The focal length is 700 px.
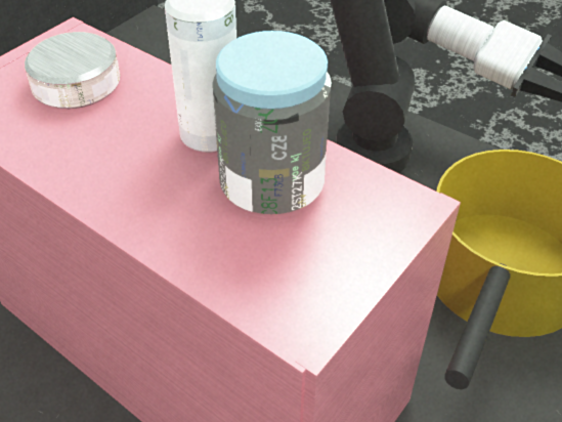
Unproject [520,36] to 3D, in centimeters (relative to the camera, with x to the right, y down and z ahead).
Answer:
(30.9, -22.6, 91.5)

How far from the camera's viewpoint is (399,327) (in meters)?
0.582

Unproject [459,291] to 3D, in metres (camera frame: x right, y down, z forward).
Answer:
(0.205, 0.092, 0.829)

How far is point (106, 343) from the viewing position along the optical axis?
67.9cm

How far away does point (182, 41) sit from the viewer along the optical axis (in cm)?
51.8

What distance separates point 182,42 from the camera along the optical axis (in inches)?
20.43

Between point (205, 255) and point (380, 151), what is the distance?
53.9 cm

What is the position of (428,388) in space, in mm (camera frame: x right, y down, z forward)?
(160, 193, 789)

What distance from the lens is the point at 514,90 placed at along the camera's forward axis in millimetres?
907

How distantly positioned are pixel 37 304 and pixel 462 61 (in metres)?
2.251

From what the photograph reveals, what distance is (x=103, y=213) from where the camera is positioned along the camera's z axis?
1.800ft

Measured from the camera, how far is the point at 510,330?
829 mm

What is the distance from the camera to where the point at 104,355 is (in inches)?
27.79

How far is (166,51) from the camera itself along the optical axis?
1.245m

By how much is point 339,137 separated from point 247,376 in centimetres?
57.4
